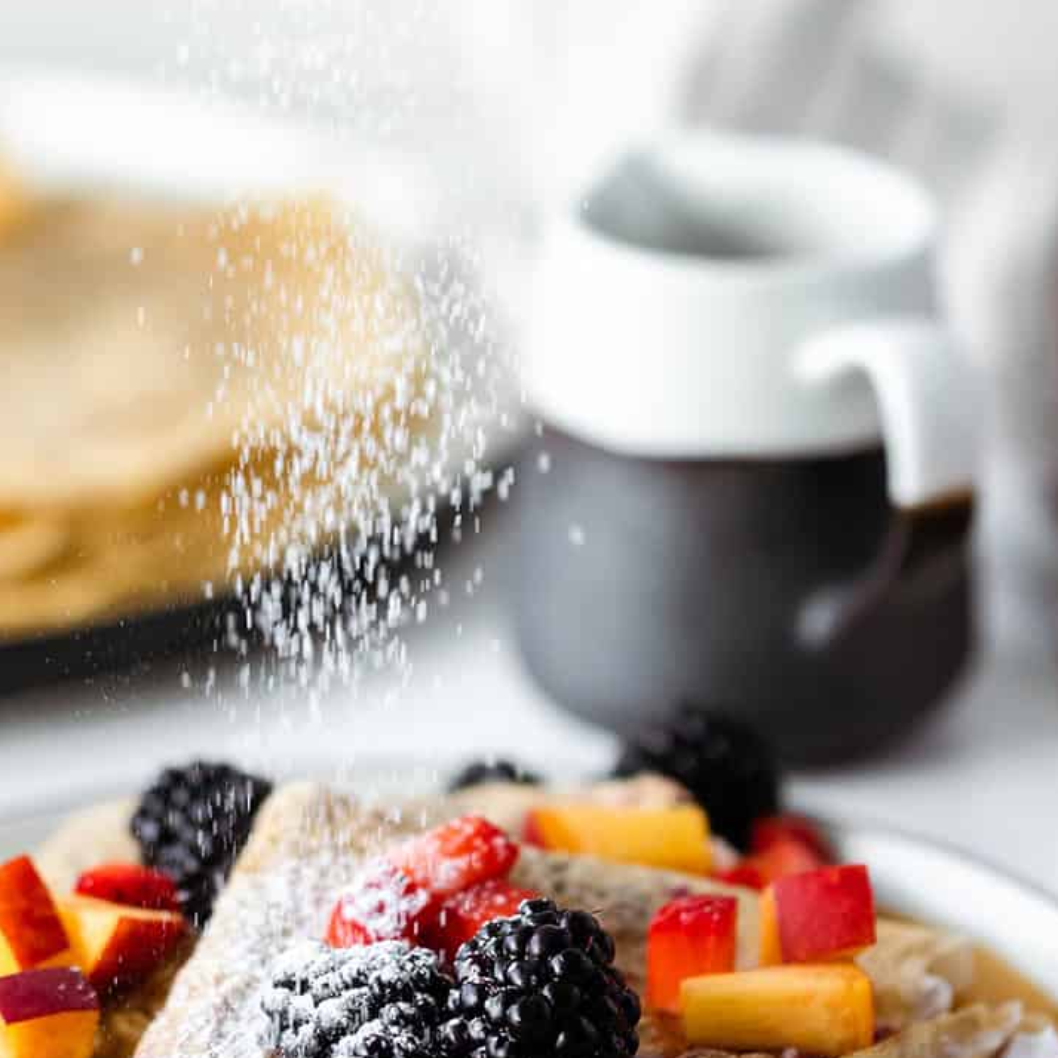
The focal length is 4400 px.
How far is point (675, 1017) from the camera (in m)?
0.494
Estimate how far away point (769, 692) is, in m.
0.606
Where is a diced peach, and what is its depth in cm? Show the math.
Position in the image: (782, 1009)
Opposite edges: (683, 1009), (873, 1009)
Size in pixels = 873 − 683 = 190 px
Real size ≈ 2.1 cm
Depth = focal length × real size / size in pixels = 4400 × 2.1 / 190 = 48.6 cm
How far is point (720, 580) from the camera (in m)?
0.603
